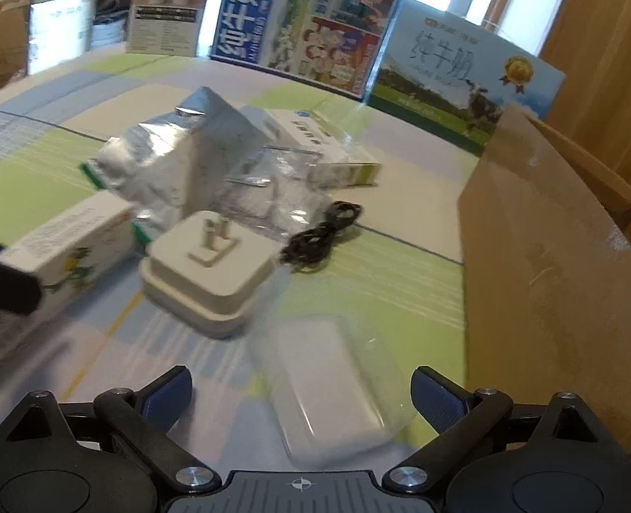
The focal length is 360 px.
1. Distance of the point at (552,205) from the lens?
16.8 centimeters.
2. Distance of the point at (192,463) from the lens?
5.7 centimeters.
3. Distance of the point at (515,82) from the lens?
44.9 centimeters.
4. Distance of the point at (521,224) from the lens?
20.2 centimeters.
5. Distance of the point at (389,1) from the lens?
44.3 centimeters.
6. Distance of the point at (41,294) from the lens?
12.2 centimeters.
